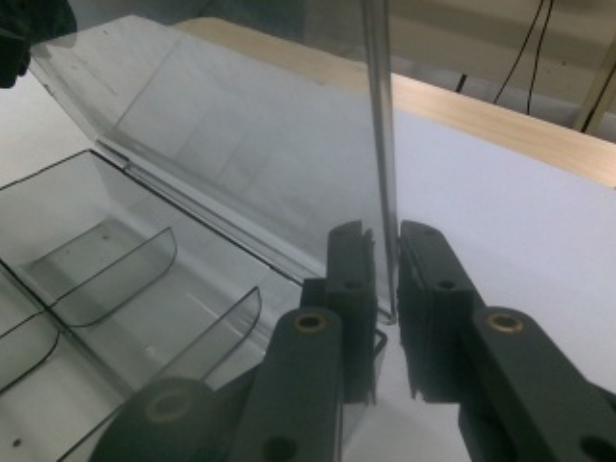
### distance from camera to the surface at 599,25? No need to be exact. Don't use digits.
one thousand ninety millimetres

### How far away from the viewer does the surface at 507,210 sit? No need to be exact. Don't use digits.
two hundred forty-six millimetres

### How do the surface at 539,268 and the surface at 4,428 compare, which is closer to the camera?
the surface at 4,428

